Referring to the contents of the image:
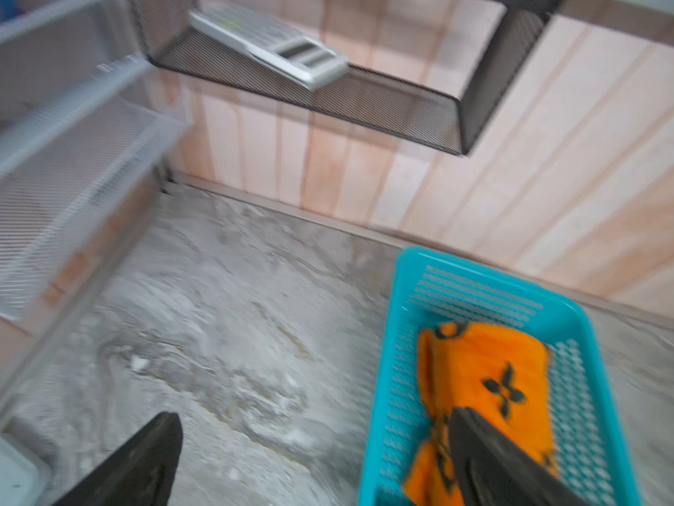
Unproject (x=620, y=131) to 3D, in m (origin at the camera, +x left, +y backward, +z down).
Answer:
(-0.353, -0.379, -0.142)

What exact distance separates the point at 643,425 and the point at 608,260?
24.0 cm

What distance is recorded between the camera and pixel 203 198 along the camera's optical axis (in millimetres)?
523

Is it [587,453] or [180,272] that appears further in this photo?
[180,272]

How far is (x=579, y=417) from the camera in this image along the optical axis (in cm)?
34.3

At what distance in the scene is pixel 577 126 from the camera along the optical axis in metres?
0.38

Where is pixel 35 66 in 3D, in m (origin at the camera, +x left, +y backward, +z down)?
(0.323, -0.280, -0.186)

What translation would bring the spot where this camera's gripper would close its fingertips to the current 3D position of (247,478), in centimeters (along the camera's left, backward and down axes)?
(9.5, -21.8, 18.8)

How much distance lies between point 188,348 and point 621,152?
2.055ft

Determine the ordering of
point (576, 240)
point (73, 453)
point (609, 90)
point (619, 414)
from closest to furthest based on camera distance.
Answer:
point (73, 453), point (609, 90), point (619, 414), point (576, 240)

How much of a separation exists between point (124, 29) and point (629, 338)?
2.882 feet

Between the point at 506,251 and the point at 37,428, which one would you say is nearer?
the point at 37,428

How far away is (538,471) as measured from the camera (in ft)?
0.22

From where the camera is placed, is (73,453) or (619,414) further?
(619,414)

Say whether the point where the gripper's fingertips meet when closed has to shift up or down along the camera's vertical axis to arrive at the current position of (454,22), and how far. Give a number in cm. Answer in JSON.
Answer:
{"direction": "up", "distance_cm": 28.1}

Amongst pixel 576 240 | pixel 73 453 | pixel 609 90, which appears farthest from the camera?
pixel 576 240

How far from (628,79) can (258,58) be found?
41.2 cm

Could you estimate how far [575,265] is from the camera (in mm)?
547

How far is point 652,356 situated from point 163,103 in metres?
0.88

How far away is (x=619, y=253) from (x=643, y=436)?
261mm

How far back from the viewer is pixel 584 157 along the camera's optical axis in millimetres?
409

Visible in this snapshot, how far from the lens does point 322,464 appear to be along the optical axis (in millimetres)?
333

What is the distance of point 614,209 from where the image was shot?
459mm

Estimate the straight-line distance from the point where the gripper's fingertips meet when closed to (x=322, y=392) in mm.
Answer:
306

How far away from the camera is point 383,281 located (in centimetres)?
48.8

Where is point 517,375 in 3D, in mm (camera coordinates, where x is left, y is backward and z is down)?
(-200, -331, 128)

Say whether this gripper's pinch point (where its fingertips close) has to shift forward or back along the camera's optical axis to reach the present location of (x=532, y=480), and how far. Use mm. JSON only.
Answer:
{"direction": "back", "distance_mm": 30}
